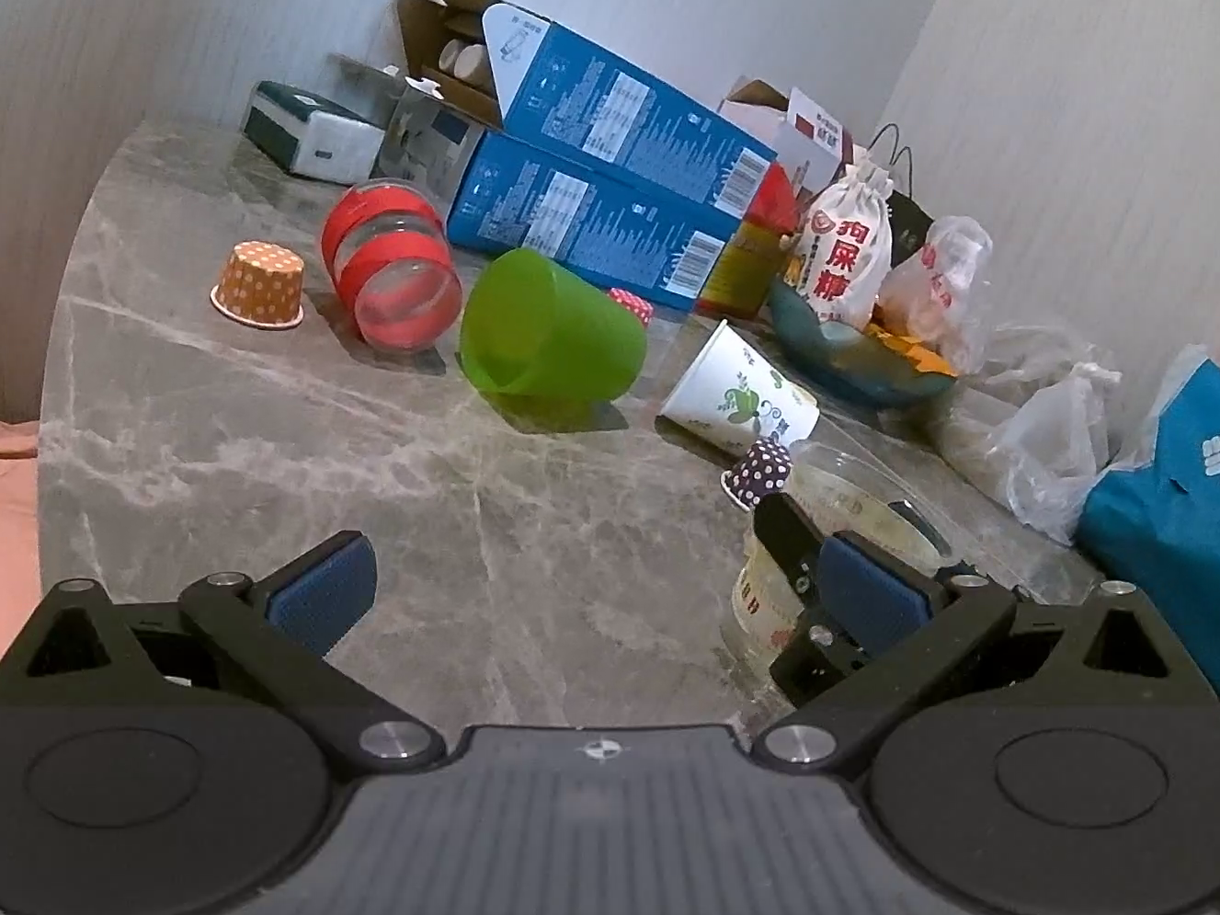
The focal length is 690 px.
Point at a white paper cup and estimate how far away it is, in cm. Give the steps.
Pixel: (735, 395)
Edge pixels: (688, 367), (796, 443)
Size in the image = √((796 - 688)² + (443 - 367)²) = 132 px
True size ≈ 7.6 cm
Depth = focal length · true size / size in the image = 690 · 7.6 / 132 = 39.7 cm
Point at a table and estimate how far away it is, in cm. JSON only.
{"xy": [321, 446], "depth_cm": 23.6}
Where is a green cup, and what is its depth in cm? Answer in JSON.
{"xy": [551, 336], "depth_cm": 31.3}
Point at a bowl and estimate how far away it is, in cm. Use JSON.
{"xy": [854, 354], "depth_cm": 64.9}
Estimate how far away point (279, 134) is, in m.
0.555
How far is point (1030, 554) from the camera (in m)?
0.511
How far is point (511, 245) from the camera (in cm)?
58.8
